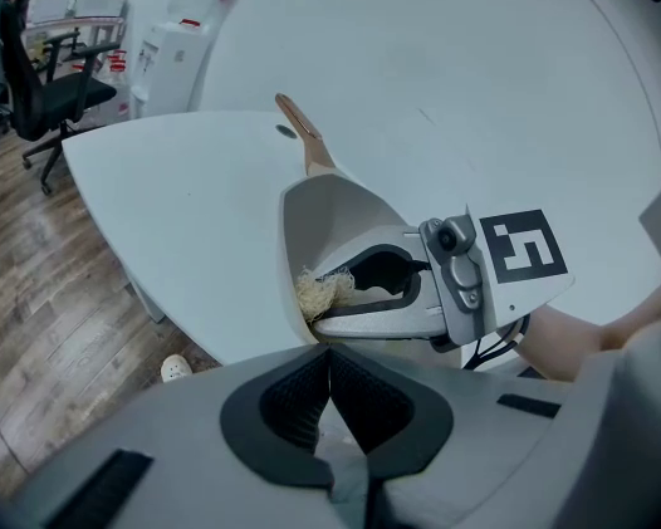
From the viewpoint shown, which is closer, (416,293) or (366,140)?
(416,293)

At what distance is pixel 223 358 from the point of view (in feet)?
0.538

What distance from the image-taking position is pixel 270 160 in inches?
14.13

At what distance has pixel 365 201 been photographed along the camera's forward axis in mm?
314

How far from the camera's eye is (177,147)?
227 mm

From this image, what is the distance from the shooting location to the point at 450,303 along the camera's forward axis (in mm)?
125

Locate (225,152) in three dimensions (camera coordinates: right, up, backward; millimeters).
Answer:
(-195, 207, -292)

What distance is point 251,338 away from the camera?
0.622 ft

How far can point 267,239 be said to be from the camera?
26.2cm

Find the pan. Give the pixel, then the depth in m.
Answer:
(333, 219), 0.307 m

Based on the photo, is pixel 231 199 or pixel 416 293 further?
pixel 231 199

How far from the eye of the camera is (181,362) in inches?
24.75

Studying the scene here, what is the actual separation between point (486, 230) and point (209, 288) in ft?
0.853

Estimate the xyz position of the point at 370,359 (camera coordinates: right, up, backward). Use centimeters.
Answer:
(1.9, -4.5, -8.4)

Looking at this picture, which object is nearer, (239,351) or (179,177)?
(239,351)

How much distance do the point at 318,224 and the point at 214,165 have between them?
0.206m

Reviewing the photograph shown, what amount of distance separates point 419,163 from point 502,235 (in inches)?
28.61

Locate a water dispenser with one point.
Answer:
(182, 24)

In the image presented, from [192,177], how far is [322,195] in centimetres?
19.9
